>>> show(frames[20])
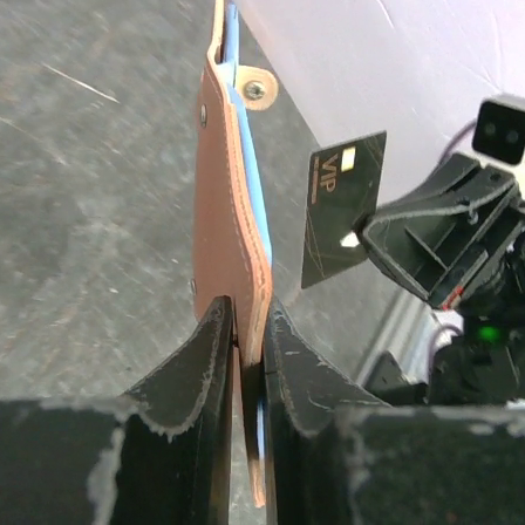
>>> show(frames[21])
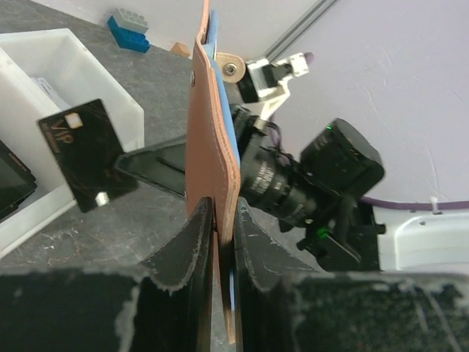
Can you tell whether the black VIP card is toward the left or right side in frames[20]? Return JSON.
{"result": "right"}
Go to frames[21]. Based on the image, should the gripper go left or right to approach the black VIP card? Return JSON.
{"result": "left"}
